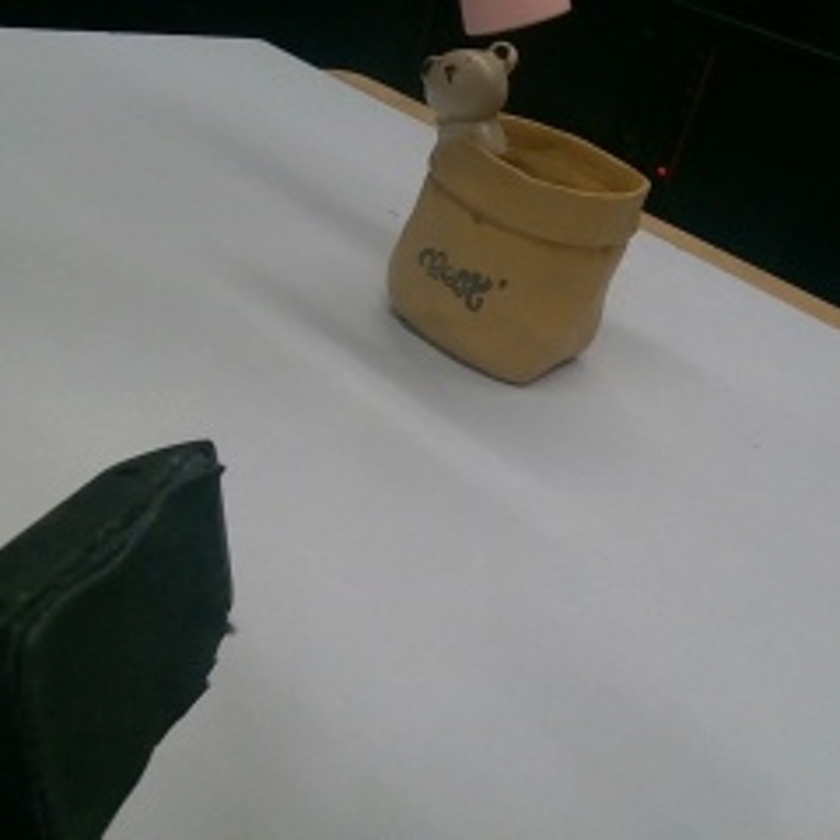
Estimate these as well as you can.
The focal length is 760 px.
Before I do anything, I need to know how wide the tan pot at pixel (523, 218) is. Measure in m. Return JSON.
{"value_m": 0.075}
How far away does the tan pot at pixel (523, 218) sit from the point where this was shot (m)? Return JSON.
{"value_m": 0.249}
